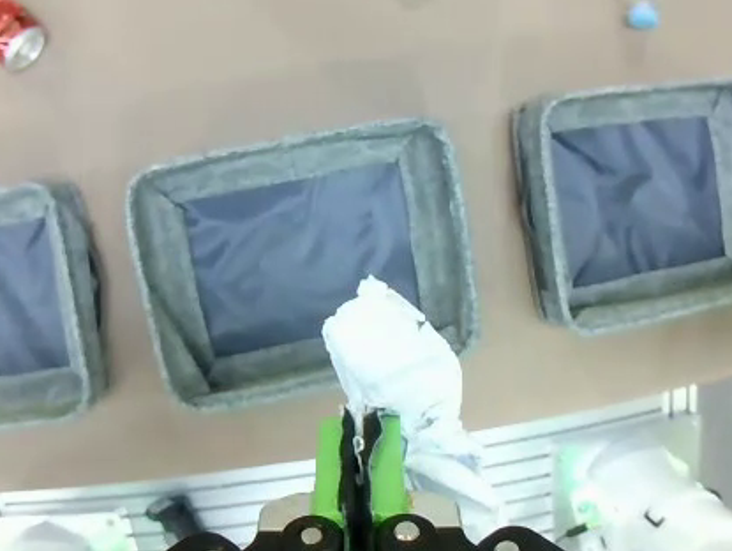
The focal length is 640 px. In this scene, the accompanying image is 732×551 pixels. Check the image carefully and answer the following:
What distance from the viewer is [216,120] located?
59.3 cm

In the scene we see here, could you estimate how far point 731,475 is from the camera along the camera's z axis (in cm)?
167.3

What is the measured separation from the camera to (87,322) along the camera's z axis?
551 millimetres

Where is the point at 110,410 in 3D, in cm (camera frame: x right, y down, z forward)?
(-26.4, 14.0, 61.6)

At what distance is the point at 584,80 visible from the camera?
2.038 ft

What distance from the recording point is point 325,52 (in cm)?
59.5

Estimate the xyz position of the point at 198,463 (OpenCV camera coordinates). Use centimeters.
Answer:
(-17.3, 19.6, 63.2)

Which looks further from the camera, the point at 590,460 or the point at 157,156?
the point at 590,460

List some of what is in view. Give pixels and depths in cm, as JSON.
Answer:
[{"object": "small crumpled white paper ball", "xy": [403, 378], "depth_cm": 14.2}]

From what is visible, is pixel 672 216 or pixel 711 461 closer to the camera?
pixel 672 216

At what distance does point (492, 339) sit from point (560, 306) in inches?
3.80

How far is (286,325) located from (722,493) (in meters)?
1.698

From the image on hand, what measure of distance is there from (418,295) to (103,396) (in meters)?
0.324

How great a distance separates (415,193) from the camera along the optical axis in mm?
612

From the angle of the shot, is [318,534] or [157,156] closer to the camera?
[318,534]

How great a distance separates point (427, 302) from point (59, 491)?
1.850 ft

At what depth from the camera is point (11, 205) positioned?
0.564 meters

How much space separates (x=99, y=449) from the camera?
0.620 meters
